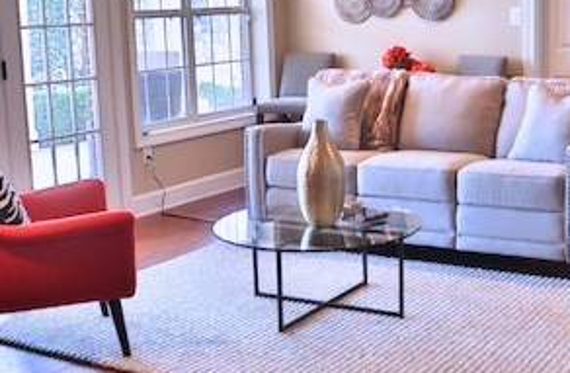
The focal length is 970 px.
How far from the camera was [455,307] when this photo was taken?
4155 mm

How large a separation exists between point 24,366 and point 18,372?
56mm

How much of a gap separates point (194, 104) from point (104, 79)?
0.93m

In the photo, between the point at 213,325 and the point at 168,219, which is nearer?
the point at 213,325

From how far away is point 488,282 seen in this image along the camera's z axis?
4.50 metres

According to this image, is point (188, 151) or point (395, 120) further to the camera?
point (188, 151)

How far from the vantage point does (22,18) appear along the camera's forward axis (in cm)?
543

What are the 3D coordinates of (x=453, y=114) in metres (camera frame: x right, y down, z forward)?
(0.90, -0.39, 5.14)

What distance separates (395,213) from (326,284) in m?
0.56

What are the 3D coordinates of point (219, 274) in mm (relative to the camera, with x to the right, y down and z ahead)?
(-316, 429, 4820)

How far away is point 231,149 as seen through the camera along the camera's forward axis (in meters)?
7.02

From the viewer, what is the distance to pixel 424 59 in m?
6.82

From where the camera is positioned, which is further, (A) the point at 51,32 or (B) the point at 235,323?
(A) the point at 51,32

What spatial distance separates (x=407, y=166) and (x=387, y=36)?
2.34 m

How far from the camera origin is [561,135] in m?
4.64

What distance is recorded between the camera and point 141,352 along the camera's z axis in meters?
3.82

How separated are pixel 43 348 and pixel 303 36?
13.2 feet

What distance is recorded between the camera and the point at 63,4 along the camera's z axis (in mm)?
5661

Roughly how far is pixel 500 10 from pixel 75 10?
9.00 feet

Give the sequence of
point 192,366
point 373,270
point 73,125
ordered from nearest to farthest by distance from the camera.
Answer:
point 192,366
point 373,270
point 73,125

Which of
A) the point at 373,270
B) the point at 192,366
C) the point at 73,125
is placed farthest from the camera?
the point at 73,125

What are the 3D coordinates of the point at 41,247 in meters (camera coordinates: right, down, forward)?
(-0.86, 0.21, 3.56)

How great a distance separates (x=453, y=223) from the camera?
15.5 ft
